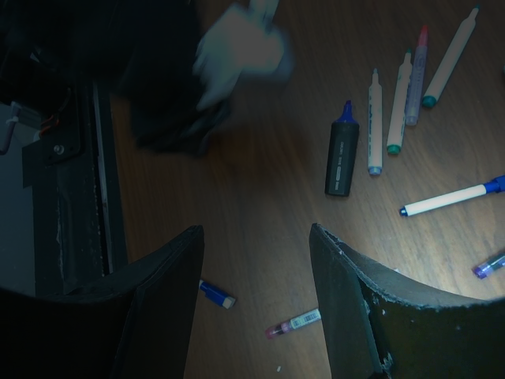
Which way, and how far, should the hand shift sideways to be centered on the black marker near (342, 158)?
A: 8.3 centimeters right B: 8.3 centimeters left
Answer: A
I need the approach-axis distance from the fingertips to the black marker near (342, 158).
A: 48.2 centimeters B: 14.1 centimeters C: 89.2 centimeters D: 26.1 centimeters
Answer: B
